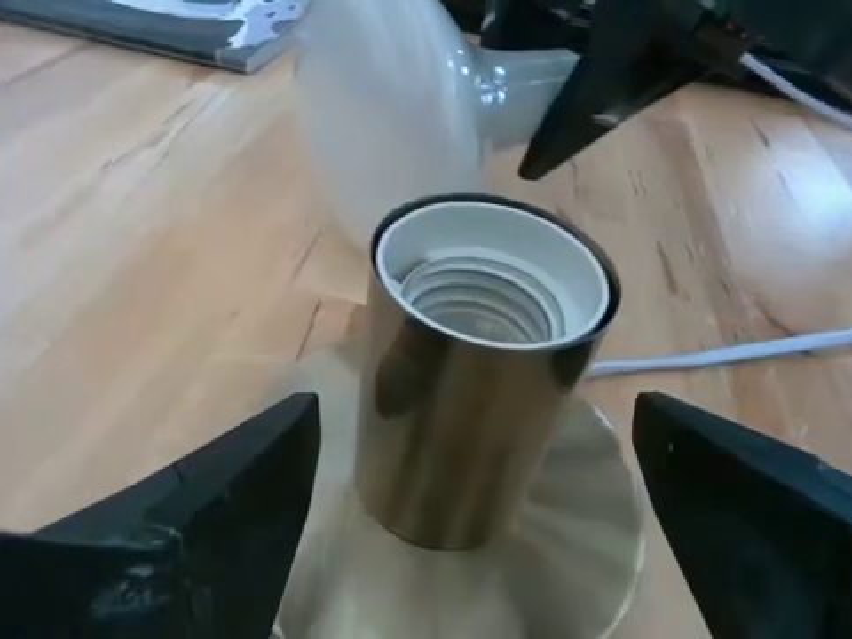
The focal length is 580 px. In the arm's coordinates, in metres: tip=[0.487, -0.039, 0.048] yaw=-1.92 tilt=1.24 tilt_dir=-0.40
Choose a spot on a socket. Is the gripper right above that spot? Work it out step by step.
Socket: pixel (478, 409)
Going straight down, the gripper lands at: (482, 424)
Offset right in the image ~ -0.002 m
Offset up in the image ~ -0.002 m
Image right, in the arm's axes = (cos(yaw), sin(yaw)) = (cos(-1.92), sin(-1.92)) = (-0.342, -0.940)
Image up, in the arm's axes = (-sin(yaw), cos(yaw)) = (0.940, -0.342)
Move = offset right * image right + offset up * image up = -0.002 * (-0.342, -0.940) + (-0.002) * (0.940, -0.342) = (-0.001, 0.003) m
Target = tip + move = (0.487, -0.039) + (-0.001, 0.003) = (0.486, -0.036) m
Length of the move = sqrt((-0.001)**2 + 0.003**2) = 0.003 m
Lined up (within 0.02 m)? 0.003 < 0.02, so yes
